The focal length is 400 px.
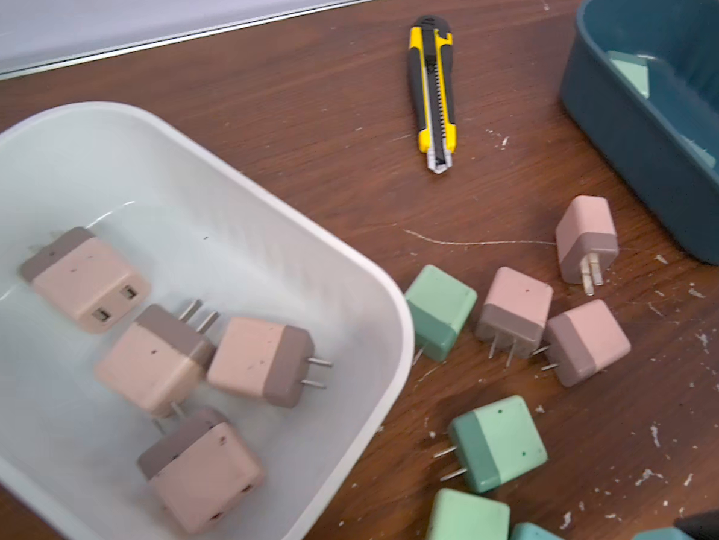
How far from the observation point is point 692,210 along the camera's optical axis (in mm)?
271

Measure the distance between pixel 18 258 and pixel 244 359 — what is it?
153mm

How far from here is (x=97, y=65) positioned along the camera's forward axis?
1.307ft

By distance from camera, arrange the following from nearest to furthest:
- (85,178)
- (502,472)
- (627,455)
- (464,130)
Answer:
(502,472)
(627,455)
(85,178)
(464,130)

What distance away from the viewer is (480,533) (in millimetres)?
187

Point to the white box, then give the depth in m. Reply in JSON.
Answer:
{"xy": [355, 287], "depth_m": 0.238}

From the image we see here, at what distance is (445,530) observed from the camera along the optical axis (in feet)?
0.622

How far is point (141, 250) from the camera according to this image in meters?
0.305

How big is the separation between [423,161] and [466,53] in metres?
0.141

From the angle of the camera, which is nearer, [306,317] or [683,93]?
[306,317]

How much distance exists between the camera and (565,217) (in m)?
0.284

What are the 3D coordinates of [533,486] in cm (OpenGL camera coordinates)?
(10.6, -12.3, -21.8)

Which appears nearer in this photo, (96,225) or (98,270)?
(98,270)

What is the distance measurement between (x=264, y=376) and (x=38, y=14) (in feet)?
1.131

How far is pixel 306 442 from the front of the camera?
0.238 metres

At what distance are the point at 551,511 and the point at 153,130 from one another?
0.313 metres

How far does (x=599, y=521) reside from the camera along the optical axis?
0.205 metres

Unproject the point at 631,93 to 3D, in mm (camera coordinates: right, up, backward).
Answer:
(201, 122, -283)
